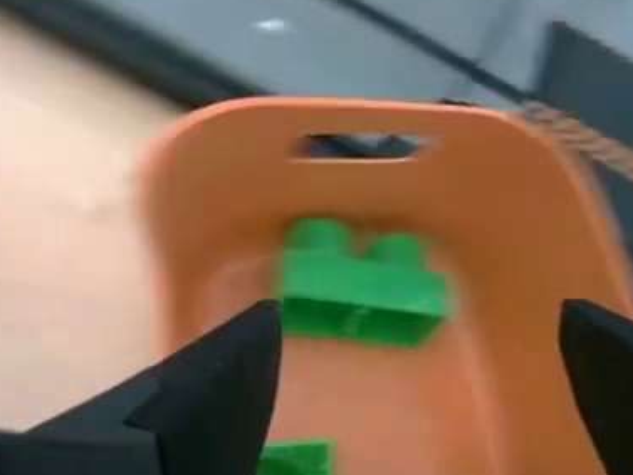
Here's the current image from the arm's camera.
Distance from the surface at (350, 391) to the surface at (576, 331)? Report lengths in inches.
Straight line: 5 inches.
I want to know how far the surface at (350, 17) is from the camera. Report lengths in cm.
Somewhere near 144 centimeters.
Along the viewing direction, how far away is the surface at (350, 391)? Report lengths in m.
Estimated at 0.20 meters.
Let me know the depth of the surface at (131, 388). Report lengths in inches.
Maybe 3 inches.
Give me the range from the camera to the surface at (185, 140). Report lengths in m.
0.15 meters from the camera.
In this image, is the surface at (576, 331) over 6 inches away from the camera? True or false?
False.
